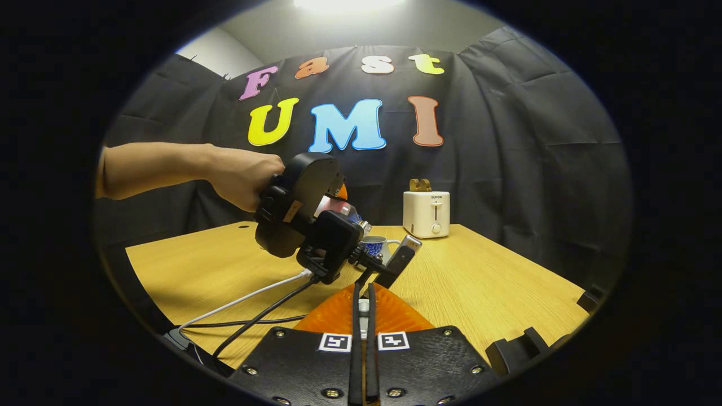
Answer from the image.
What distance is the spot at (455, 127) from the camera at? 70.5 cm
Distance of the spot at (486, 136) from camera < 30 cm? no
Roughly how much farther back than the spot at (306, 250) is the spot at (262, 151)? 61.1 cm
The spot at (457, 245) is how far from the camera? 45.5 cm
